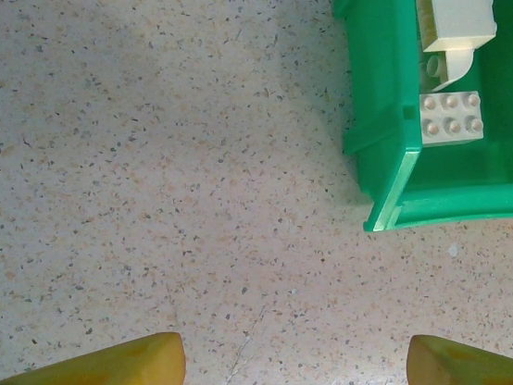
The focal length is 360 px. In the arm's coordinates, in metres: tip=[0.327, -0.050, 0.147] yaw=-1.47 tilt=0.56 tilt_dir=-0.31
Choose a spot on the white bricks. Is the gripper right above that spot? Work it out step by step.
White bricks: pixel (449, 118)
Spot straight below the gripper: (243, 284)
Error right in the picture ≈ 0.129 m
Error up in the picture ≈ 0.106 m
Picture right, in the arm's axes = (cos(yaw), sin(yaw)) = (cos(-1.47), sin(-1.47)) = (0.101, -0.995)
Picture up, in the arm's axes = (-sin(yaw), cos(yaw)) = (0.995, 0.101)
Move = error right × picture right + error up × picture up = 0.129 × (0.101, -0.995) + 0.106 × (0.995, 0.101) = (0.118, -0.118) m
New position = tip + move = (0.327, -0.050) + (0.118, -0.118) = (0.445, -0.168) m
Length of the move = √(0.118² + (-0.118)²) = 0.167 m
Lined up (within 0.02 m)? 0.167 ≥ 0.02, so no
